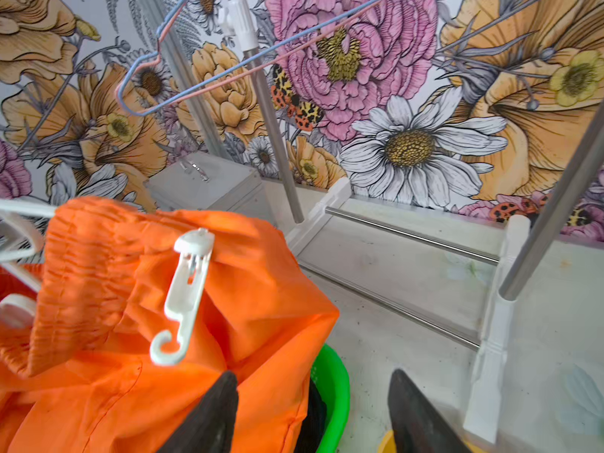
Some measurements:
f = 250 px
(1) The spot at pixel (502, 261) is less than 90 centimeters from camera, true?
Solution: Yes.
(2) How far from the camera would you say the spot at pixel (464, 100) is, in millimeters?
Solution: 442 millimeters.
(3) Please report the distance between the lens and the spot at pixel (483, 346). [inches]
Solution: 13.0 inches.
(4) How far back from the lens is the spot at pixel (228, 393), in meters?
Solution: 0.081 meters.
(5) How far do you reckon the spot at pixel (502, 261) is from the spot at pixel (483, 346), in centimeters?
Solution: 15.4 centimeters.
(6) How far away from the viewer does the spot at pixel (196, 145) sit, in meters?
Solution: 0.840 meters.
